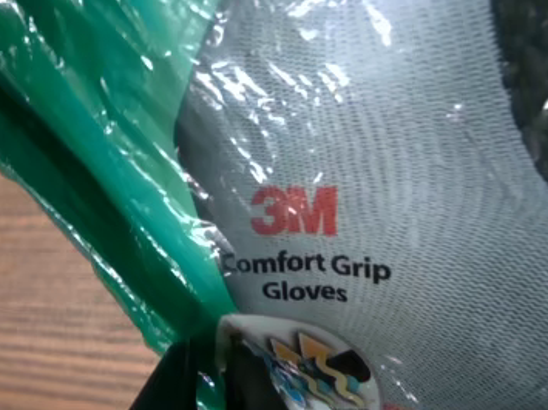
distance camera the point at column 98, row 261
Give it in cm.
about 9.6 centimeters
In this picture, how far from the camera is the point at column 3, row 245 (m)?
about 0.112 meters
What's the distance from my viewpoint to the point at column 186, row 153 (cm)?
about 8.5 centimeters
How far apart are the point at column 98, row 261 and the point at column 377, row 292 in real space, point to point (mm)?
about 52 millimeters
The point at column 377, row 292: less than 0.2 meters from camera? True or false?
true
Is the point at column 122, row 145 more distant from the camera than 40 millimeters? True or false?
true
